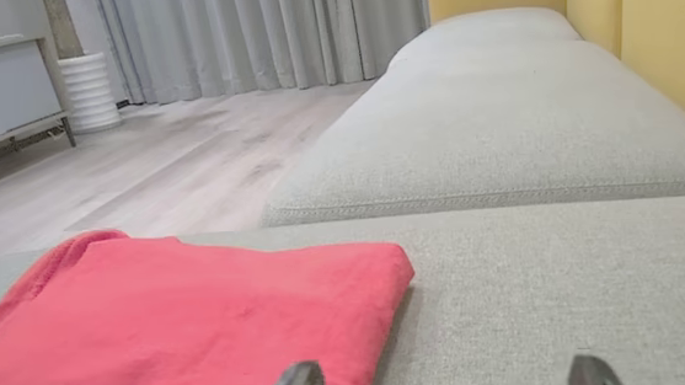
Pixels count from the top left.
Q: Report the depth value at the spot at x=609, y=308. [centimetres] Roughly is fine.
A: Roughly 29 centimetres.
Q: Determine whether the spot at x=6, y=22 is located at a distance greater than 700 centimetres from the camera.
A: no
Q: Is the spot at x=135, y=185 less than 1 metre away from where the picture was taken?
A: no
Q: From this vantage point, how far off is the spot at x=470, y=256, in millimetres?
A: About 371 millimetres from the camera.
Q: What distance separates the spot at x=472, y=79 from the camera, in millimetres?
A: The spot at x=472, y=79 sits about 1060 millimetres away.
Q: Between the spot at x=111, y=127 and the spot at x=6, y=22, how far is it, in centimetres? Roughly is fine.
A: I'd say 63 centimetres.
